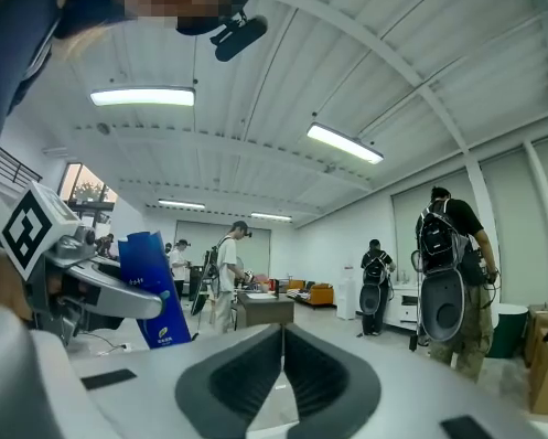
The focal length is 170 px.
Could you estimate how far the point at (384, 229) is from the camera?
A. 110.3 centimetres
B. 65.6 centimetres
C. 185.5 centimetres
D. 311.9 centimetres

D. 311.9 centimetres

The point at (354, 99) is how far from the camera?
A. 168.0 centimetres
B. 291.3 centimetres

A. 168.0 centimetres

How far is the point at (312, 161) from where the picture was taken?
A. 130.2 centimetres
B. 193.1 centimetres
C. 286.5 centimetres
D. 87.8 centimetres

C. 286.5 centimetres

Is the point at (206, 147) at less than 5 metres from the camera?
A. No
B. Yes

B. Yes

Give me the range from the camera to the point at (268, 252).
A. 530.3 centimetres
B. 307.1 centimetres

A. 530.3 centimetres

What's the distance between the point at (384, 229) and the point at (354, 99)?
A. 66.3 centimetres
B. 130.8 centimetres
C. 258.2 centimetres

C. 258.2 centimetres

